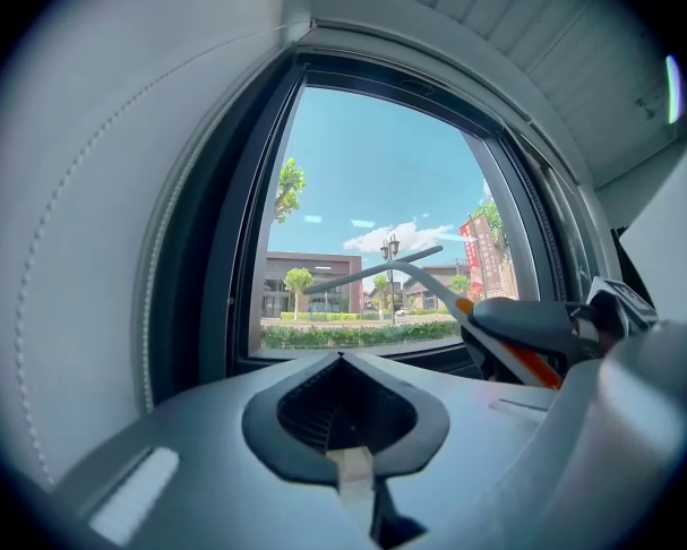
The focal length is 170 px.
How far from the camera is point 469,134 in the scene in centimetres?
43.8

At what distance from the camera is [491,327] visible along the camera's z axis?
103mm

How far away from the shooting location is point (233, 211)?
0.503ft

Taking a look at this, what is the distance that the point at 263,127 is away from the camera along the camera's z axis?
181mm

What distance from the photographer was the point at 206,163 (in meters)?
0.13

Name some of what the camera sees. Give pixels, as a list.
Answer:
- squeegee (432, 278)

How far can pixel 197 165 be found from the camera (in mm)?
123

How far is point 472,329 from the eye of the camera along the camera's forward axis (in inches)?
4.58

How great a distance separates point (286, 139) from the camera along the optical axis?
0.783 ft
